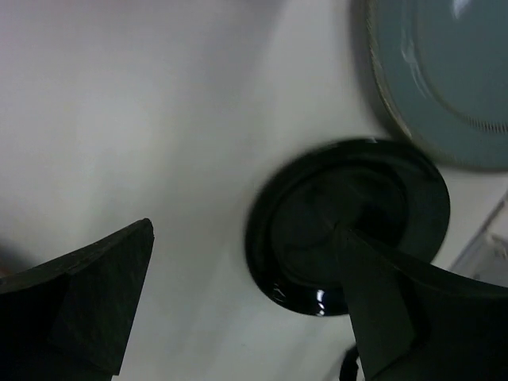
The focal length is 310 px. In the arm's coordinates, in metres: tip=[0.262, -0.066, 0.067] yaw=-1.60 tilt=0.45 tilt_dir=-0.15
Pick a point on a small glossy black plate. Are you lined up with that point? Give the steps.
Small glossy black plate: at (376, 186)
Where the gripper would land: (241, 179)
Error right in the picture ≈ 0.092 m
Error up in the picture ≈ -0.007 m
Picture right, in the arm's axes = (cos(yaw), sin(yaw)) = (cos(-1.60), sin(-1.60)) = (-0.029, -1.000)
Picture up, in the arm's axes = (-sin(yaw), cos(yaw)) = (1.000, -0.029)
Move = error right × picture right + error up × picture up = 0.092 × (-0.029, -1.000) + (-0.007) × (1.000, -0.029) = (-0.010, -0.092) m
New position = tip + move = (0.262, -0.066) + (-0.010, -0.092) = (0.252, -0.158) m
Length of the move = √((-0.010)² + (-0.092)²) = 0.093 m
Lined up (within 0.02 m)? 0.093 ≥ 0.02, so no
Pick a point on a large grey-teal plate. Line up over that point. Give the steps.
Large grey-teal plate: at (440, 51)
Where the gripper would land: (241, 179)
Error right in the picture ≈ 0.117 m
Error up in the picture ≈ 0.076 m
Picture right, in the arm's axes = (cos(yaw), sin(yaw)) = (cos(-1.60), sin(-1.60)) = (-0.029, -1.000)
Picture up, in the arm's axes = (-sin(yaw), cos(yaw)) = (1.000, -0.029)
Move = error right × picture right + error up × picture up = 0.117 × (-0.029, -1.000) + 0.076 × (1.000, -0.029) = (0.073, -0.119) m
New position = tip + move = (0.262, -0.066) + (0.073, -0.119) = (0.335, -0.185) m
Length of the move = √(0.073² + (-0.119)²) = 0.140 m
Already lined up (within 0.02 m)? 0.140 ≥ 0.02, so no
